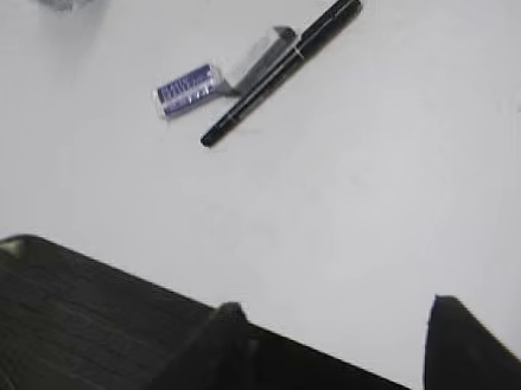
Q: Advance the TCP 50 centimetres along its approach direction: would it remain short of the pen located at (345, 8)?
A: No
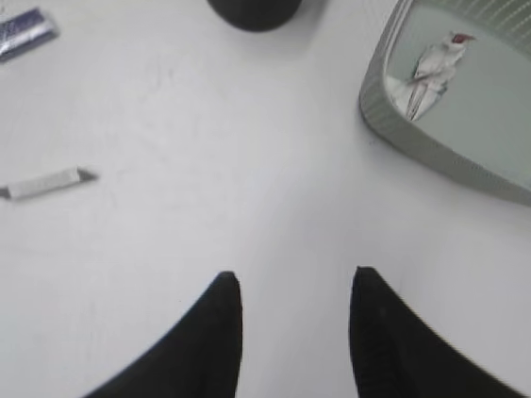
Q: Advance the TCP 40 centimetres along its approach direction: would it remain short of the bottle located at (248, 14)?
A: No
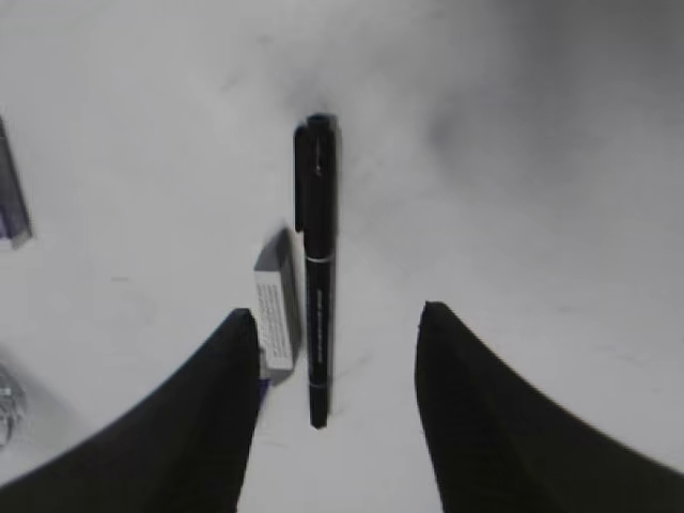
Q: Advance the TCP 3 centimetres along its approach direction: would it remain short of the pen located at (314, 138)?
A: Yes
